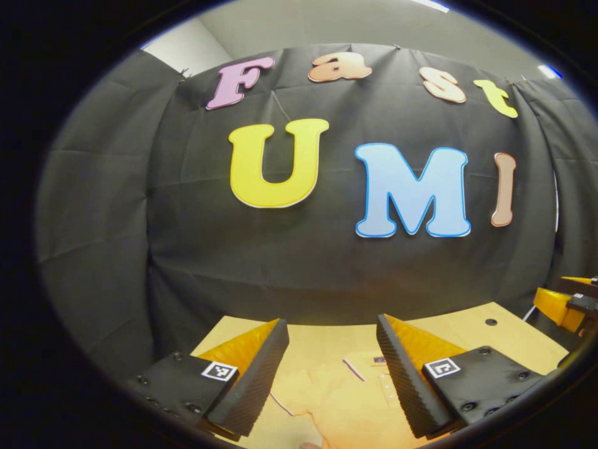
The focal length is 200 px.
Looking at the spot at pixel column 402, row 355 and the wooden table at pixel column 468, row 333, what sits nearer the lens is the spot at pixel column 402, row 355.
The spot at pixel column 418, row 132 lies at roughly 21.8 inches from the camera.
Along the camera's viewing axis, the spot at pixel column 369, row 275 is 23.6 inches out.
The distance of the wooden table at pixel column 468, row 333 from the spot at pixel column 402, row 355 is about 26.8 inches.
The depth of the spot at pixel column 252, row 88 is 27.8 inches.
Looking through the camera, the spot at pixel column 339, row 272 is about 24.3 inches away.
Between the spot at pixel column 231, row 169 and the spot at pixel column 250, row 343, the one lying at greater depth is the spot at pixel column 231, row 169.
